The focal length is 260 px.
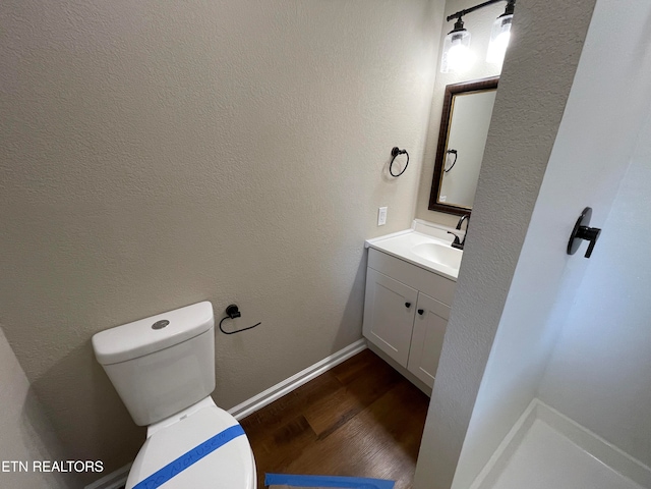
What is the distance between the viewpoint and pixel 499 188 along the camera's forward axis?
1.81 feet

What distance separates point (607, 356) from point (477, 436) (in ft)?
2.75

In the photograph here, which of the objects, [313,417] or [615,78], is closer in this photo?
[615,78]

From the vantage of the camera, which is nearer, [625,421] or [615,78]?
[615,78]

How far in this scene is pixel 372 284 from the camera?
1.66m

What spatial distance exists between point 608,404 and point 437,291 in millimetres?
897

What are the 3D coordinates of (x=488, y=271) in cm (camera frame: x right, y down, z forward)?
(38, 6, 60)

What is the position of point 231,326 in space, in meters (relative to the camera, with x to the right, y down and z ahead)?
(-0.45, 0.39, 1.22)

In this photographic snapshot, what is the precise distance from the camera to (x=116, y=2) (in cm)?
73

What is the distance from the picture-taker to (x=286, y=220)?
4.07ft

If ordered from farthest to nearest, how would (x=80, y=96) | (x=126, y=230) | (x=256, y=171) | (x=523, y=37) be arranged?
(x=256, y=171) → (x=126, y=230) → (x=80, y=96) → (x=523, y=37)

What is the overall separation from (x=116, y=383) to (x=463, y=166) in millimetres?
1956

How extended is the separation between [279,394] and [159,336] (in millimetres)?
900

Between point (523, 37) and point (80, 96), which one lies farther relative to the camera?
point (80, 96)

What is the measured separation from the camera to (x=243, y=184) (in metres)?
1.08

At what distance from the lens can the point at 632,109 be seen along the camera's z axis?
2.62 ft

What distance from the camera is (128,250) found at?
906 mm

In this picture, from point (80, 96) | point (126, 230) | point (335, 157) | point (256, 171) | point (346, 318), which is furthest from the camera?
point (346, 318)

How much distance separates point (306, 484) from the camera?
113 cm

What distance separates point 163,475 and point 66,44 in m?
1.27

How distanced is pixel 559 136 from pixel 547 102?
0.07 m

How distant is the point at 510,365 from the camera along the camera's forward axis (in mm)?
831

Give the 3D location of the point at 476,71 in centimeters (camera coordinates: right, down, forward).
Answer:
(83, -95, 142)
